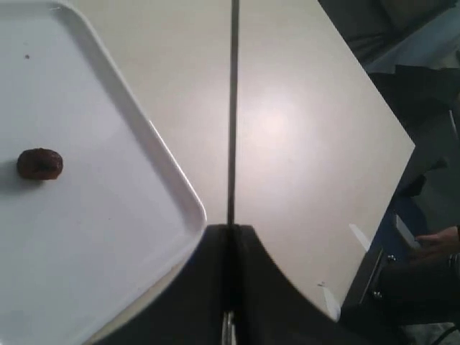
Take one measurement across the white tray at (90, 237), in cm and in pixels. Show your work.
Physical size ≈ 23.8 cm
Opposite edges: (102, 47), (102, 325)
Size in pixels = 325 - 47 = 278 px
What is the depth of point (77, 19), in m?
0.333
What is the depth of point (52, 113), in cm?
28.6
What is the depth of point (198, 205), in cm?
33.0
